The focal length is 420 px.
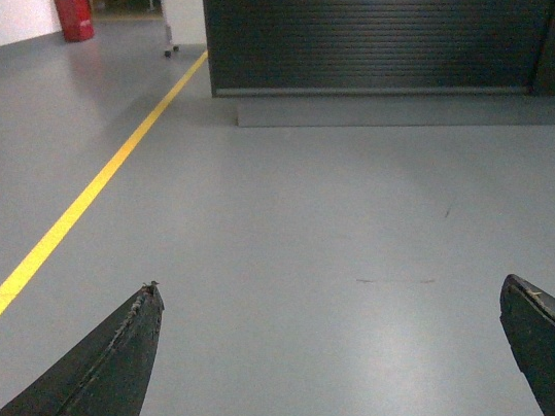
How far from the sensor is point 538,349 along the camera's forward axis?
0.083 metres

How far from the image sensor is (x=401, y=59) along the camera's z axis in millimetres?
1710

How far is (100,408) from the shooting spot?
7.5 cm

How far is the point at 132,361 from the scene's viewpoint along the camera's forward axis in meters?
0.085

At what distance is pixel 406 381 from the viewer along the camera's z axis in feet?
2.461

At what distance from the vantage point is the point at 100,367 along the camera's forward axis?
7.4cm

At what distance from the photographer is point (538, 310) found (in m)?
0.082

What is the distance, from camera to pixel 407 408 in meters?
0.710

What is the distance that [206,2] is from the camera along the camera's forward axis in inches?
65.33

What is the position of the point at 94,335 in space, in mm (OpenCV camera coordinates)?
(-36, 25, 82)
